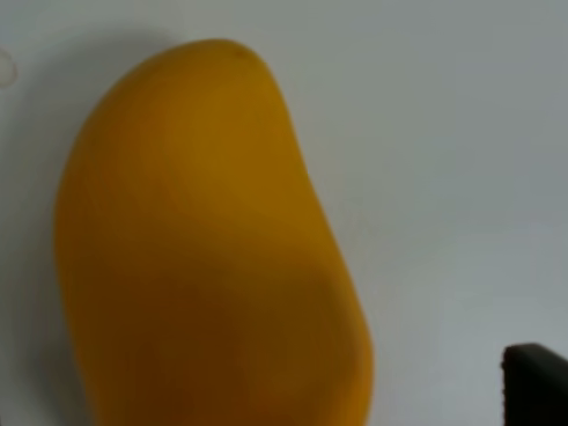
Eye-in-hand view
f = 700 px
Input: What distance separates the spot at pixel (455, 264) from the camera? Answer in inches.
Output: The depth is 9.1 in.
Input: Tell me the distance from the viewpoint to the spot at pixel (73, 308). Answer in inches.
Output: Estimated at 6.2 in.
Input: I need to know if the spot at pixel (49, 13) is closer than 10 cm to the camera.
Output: No
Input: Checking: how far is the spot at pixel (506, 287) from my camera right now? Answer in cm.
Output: Its depth is about 23.6 cm.
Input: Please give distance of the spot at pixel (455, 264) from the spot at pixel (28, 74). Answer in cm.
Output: That's roughly 14.3 cm.
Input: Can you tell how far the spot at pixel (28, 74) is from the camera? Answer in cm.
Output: 19.7 cm from the camera.
